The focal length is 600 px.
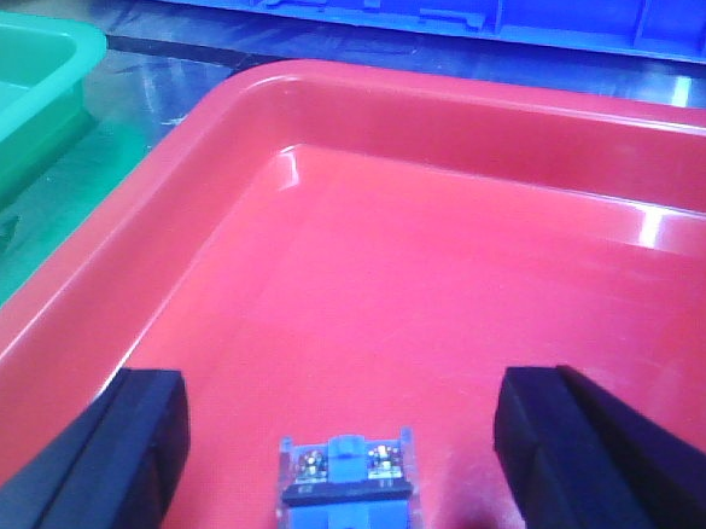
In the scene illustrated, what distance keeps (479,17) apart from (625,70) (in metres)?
0.070

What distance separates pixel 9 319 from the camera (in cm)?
15.7

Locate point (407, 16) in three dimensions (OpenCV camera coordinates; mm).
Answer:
(27, -125, 300)

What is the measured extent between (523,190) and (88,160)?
0.580 ft

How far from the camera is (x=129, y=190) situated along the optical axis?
18.9 cm

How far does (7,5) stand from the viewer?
36.7 centimetres

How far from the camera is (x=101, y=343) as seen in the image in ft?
0.565

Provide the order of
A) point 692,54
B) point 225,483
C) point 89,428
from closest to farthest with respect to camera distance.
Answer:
point 89,428 → point 225,483 → point 692,54

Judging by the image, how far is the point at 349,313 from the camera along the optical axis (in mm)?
188

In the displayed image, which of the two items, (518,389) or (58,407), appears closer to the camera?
(518,389)

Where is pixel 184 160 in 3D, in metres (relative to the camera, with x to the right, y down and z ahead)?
(-0.057, -0.035, 0.200)

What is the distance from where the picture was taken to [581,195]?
0.209m

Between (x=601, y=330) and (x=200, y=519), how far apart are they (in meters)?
0.121

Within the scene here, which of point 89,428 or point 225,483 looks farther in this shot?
point 225,483

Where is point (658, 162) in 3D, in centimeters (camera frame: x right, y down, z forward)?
(9.8, -3.3, 19.4)

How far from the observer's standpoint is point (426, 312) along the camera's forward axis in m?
0.186

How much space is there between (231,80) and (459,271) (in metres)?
0.114

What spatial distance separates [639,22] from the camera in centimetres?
25.9

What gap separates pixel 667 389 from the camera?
16.2cm

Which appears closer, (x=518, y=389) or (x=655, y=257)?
(x=518, y=389)

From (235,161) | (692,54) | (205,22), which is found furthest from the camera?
(205,22)

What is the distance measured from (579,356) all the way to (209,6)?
27.3 cm

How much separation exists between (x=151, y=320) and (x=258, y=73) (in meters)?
0.105
